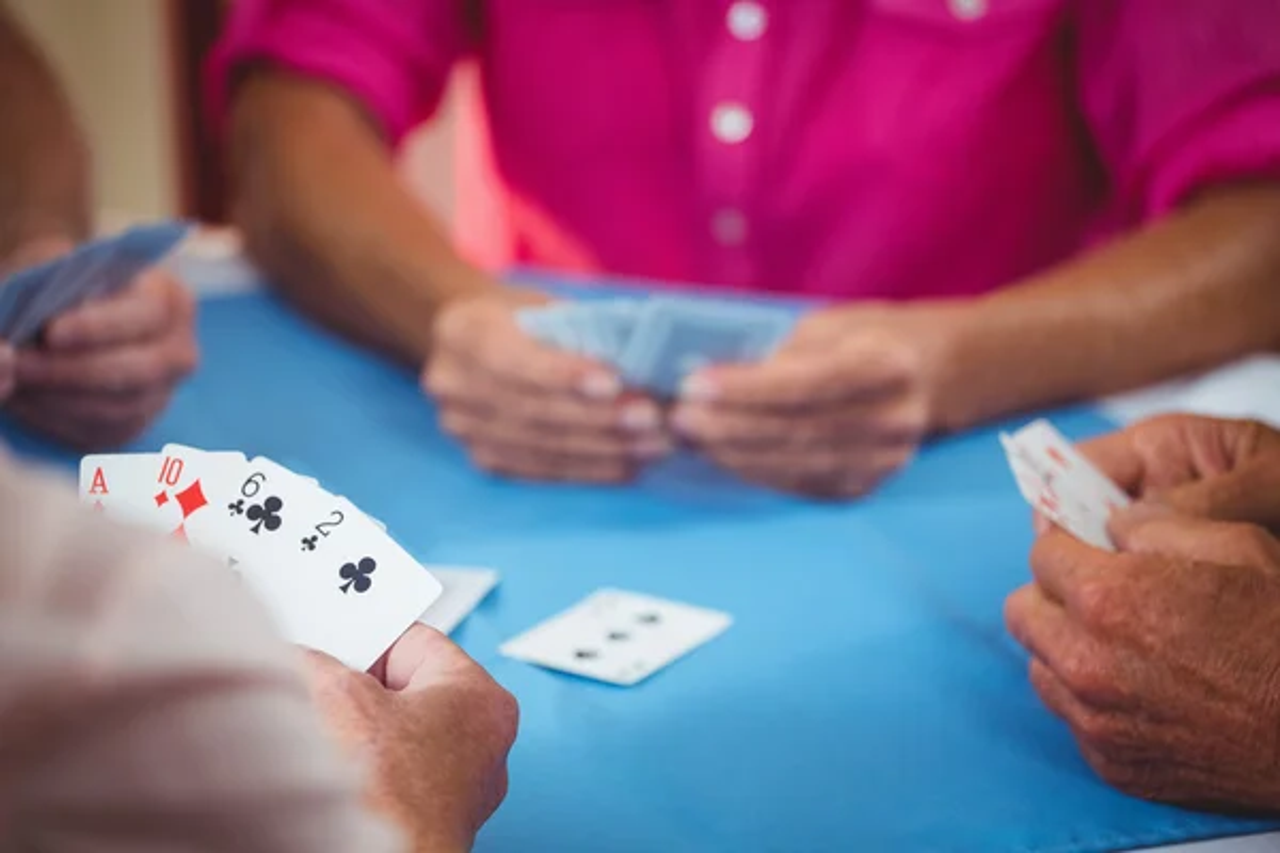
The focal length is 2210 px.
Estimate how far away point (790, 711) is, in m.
0.834
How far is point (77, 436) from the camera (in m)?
1.049
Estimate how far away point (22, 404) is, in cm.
104.2
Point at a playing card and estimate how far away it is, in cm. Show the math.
Location: (617, 636)
Edges: (500, 651), (730, 623)
Apparent size = sqrt((730 - 500)**2 + (651 - 623)**2) = 232 px
Physical size ~ 9.2 cm
Depth = focal length * physical size / apparent size = 2210 * 9.2 / 232 = 87.6 cm
